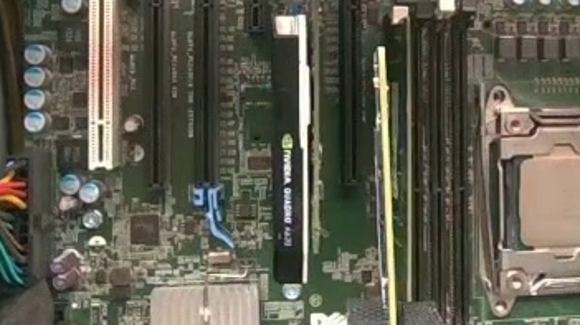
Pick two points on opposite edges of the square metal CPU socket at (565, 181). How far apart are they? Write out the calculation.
True span: about 4.5 cm
Edges: (565, 146), (565, 246)
Span in pixels = 246 - 146 = 100 px
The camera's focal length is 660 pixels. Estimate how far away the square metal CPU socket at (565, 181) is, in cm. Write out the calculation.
Depth = focal length * true span / span in pixels = 660 * 4.5 / 100 = 29.7 cm
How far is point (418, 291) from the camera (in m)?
0.28
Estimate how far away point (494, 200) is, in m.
0.29
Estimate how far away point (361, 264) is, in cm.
28.6
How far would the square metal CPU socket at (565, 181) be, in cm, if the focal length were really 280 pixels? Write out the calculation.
Depth = focal length * true span / span in pixels = 280 * 4.5 / 100 = 12.6 cm
